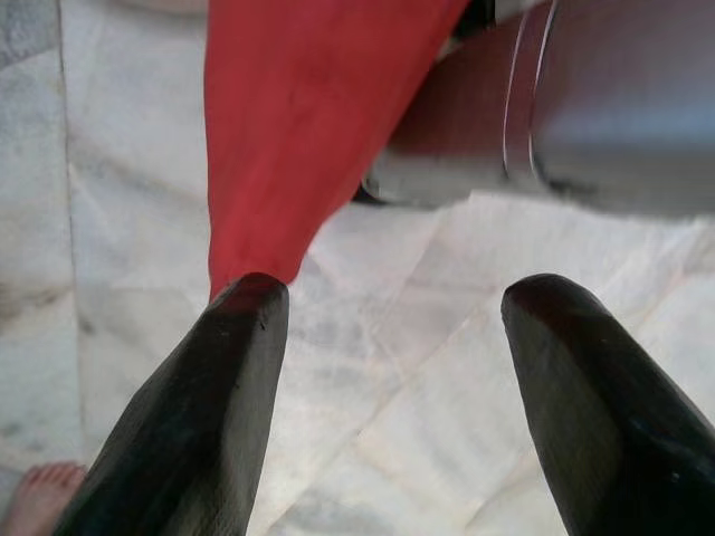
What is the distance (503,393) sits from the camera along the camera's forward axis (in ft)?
2.28

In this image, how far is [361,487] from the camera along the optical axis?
27.99 inches

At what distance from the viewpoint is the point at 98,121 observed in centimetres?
65.2

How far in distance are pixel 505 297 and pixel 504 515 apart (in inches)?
30.13

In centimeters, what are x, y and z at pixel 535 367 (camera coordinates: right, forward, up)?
(3.4, 8.8, -2.0)

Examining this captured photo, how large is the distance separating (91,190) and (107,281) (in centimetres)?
13.8

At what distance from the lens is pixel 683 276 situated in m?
0.69

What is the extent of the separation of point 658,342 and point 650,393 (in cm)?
76.5

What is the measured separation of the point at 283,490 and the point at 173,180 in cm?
50.4

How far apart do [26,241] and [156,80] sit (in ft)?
1.01

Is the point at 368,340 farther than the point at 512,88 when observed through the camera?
Yes

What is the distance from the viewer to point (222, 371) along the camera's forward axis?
6.3 cm

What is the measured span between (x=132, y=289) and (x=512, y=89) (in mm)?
667

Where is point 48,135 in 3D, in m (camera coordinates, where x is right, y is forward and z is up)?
(-0.449, 0.652, 0.190)

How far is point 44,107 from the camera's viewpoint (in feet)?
2.12

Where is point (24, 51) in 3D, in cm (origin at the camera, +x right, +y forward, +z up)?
(-47.0, 63.4, 30.1)

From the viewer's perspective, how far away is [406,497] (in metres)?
0.71

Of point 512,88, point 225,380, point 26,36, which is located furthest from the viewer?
point 26,36

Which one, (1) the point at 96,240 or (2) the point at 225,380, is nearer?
(2) the point at 225,380

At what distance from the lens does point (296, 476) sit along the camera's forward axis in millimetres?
705

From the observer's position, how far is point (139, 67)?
0.64m

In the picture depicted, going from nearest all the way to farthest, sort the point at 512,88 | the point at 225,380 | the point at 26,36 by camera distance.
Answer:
the point at 225,380 < the point at 512,88 < the point at 26,36
